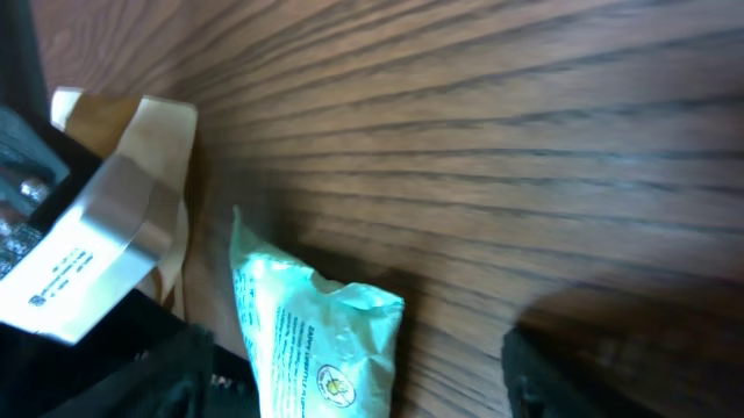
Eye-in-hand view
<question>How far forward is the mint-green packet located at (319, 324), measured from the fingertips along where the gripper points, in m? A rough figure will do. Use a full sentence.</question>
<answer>Looking down the gripper's axis, the fingertips are behind the mint-green packet located at (319, 324) by 0.01 m.</answer>
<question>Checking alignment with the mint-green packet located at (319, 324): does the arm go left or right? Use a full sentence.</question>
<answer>For alignment with the mint-green packet located at (319, 324), the direction of travel is left.</answer>
